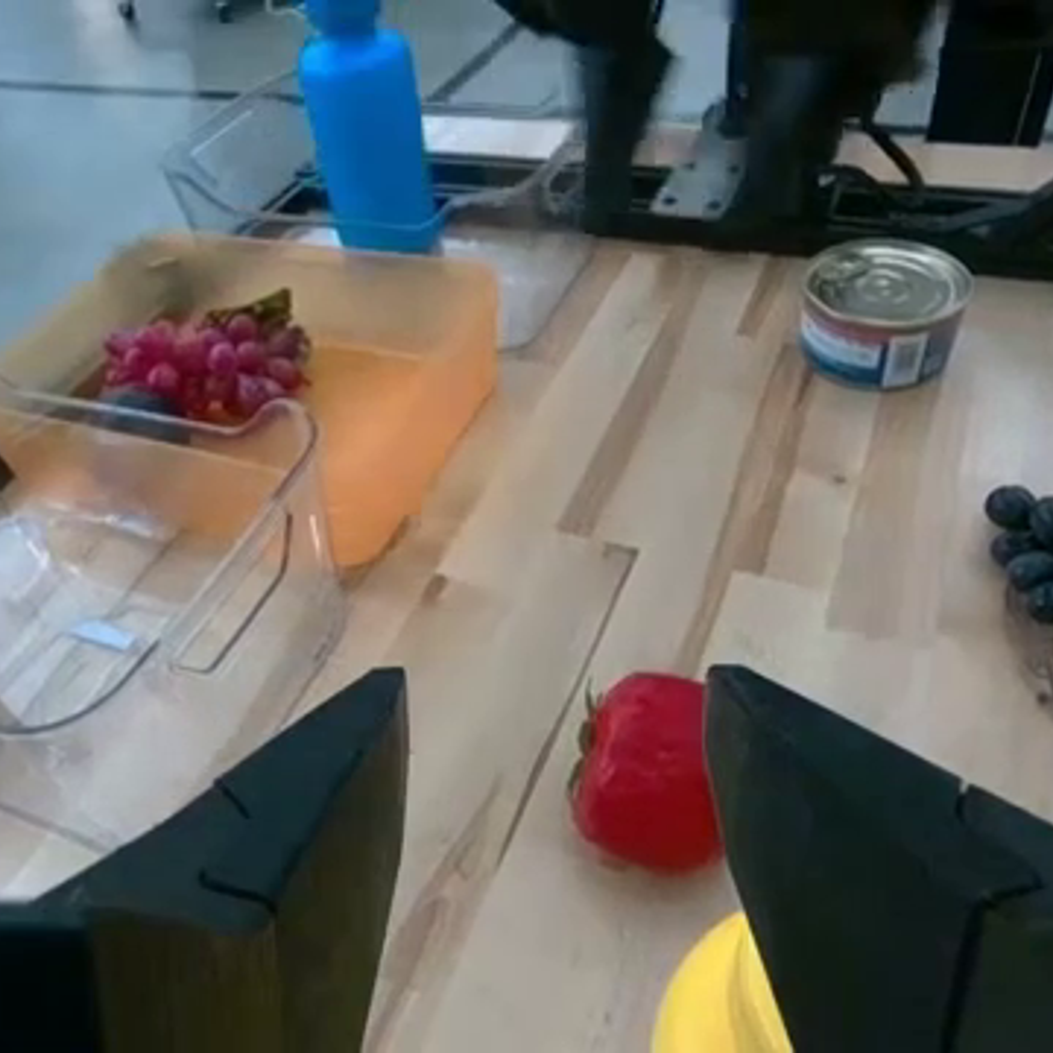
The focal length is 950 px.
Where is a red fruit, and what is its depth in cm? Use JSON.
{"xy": [639, 776], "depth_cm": 30.6}
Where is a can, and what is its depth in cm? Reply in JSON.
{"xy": [887, 288], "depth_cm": 50.5}
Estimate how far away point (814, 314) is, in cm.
51.1
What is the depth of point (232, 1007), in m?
0.051
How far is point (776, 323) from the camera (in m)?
0.567
